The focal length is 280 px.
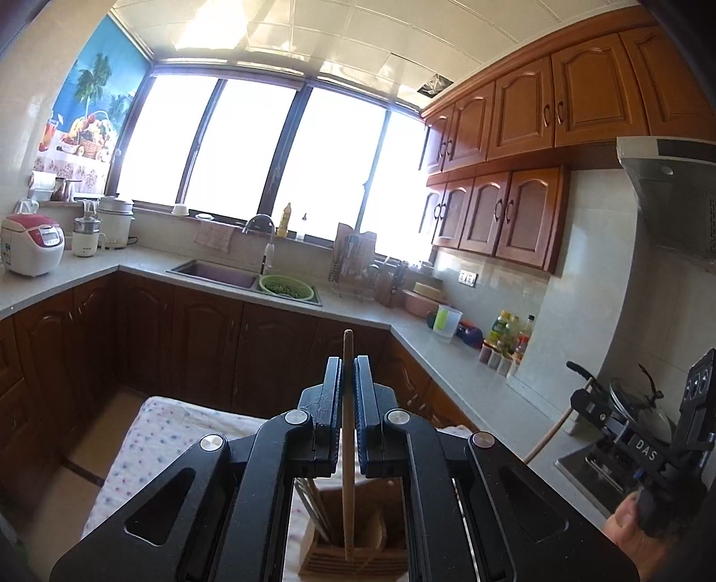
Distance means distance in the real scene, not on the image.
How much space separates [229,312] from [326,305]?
1.584ft

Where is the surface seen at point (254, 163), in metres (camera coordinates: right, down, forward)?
(-0.633, -0.923, 1.728)

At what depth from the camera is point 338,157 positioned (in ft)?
6.002

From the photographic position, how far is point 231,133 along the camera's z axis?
163.6 cm

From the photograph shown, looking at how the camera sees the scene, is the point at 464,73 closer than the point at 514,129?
No

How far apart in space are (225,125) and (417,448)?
2189 mm

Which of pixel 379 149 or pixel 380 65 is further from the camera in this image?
pixel 379 149

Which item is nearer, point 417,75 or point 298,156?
point 417,75

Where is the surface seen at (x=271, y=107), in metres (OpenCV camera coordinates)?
(-0.532, -1.367, 1.641)

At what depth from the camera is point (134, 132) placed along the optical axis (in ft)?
4.619

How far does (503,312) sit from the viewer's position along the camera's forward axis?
1.219m

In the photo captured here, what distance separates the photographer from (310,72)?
1.554 meters

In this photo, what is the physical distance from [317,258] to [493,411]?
1.362 meters

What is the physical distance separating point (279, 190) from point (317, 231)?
0.399m

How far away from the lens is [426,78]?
127.7 cm

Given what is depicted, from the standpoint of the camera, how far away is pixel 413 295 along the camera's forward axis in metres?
1.718

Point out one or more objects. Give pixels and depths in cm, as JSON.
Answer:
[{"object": "pale wooden chopstick", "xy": [348, 452], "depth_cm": 10.6}]

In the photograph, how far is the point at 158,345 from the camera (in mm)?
1158
